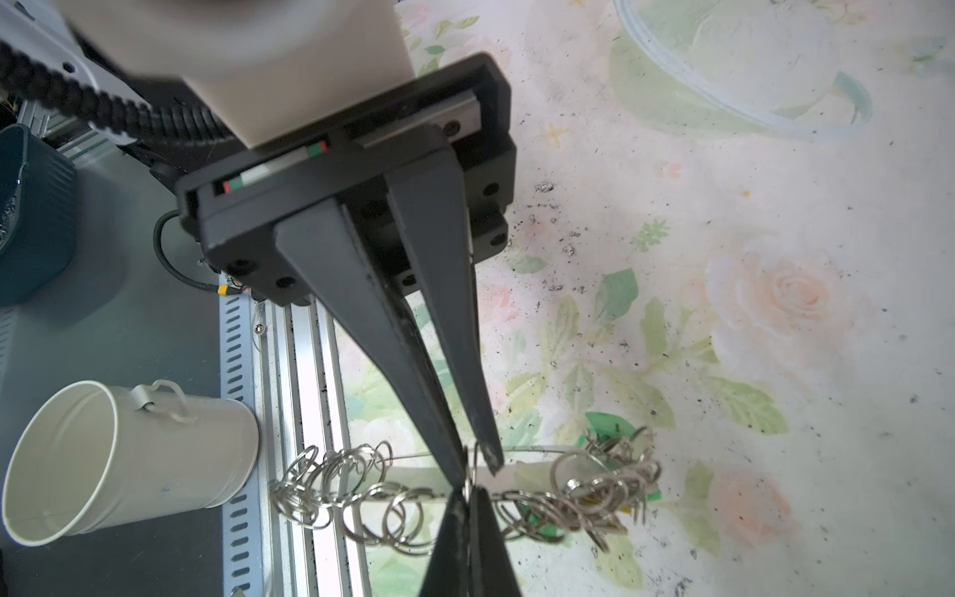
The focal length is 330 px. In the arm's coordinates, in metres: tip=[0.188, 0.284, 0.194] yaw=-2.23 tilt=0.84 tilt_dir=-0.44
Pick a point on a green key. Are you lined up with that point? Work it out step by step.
Green key: at (605, 424)
Going straight down, the gripper lands at: (520, 467)
Offset right in the image ~ 0.067 m
Offset up in the image ~ 0.029 m
Image right, in the arm's axes = (cos(yaw), sin(yaw)) = (cos(-2.23), sin(-2.23)) = (-0.612, -0.790)
Image up, in the arm's axes = (-sin(yaw), cos(yaw)) = (0.790, -0.612)
Move = offset right * image right + offset up * image up = 0.067 * (-0.612, -0.790) + 0.029 * (0.790, -0.612) = (-0.018, -0.071) m
New position = tip + move = (0.188, 0.284) + (-0.018, -0.071) = (0.170, 0.213) m
Length of the move = sqrt((-0.018)**2 + (-0.071)**2) = 0.073 m
Lined up (within 0.02 m)? 0.073 >= 0.02, so no
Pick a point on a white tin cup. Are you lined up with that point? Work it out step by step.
White tin cup: at (130, 453)
Going straight down, the gripper lands at: (520, 467)
Offset right in the image ~ -0.244 m
Offset up in the image ~ 0.013 m
Image right, in the arm's axes = (cos(yaw), sin(yaw)) = (cos(-2.23), sin(-2.23)) = (-0.612, -0.790)
Image up, in the arm's axes = (-sin(yaw), cos(yaw)) = (0.790, -0.612)
Move = offset right * image right + offset up * image up = -0.244 * (-0.612, -0.790) + 0.013 * (0.790, -0.612) = (0.160, 0.185) m
New position = tip + move = (0.188, 0.284) + (0.160, 0.185) = (0.348, 0.469) m
Length of the move = sqrt(0.160**2 + 0.185**2) = 0.245 m
Lined up (within 0.02 m)? 0.245 >= 0.02, so no
